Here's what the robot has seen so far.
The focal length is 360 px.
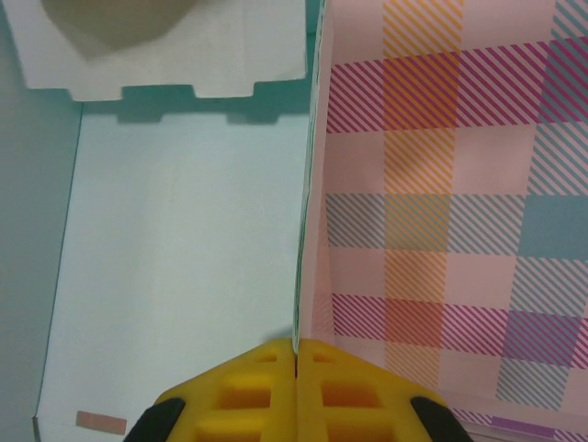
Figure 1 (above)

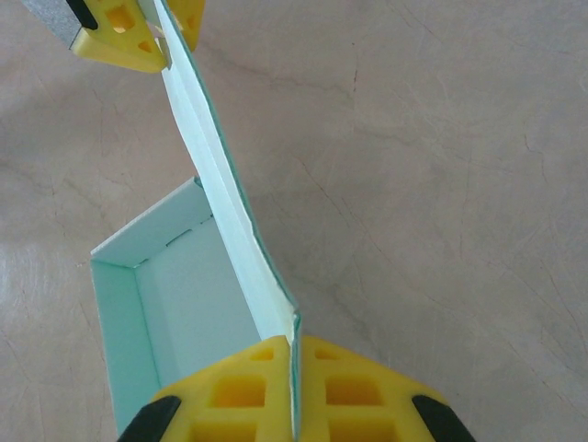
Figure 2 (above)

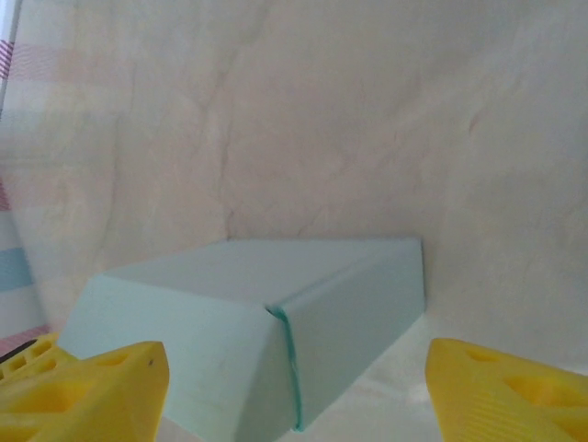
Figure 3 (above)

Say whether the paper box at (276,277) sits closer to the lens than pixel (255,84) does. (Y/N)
Y.
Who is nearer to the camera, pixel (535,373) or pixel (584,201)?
Pixel (535,373).
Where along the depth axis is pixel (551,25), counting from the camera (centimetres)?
13.4cm.
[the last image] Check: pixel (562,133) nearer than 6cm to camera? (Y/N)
N.
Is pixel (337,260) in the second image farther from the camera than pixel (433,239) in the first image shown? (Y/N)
N.
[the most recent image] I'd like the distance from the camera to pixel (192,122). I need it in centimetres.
28.5cm.
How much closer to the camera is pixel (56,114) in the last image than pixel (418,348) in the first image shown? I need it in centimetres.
11.9cm.
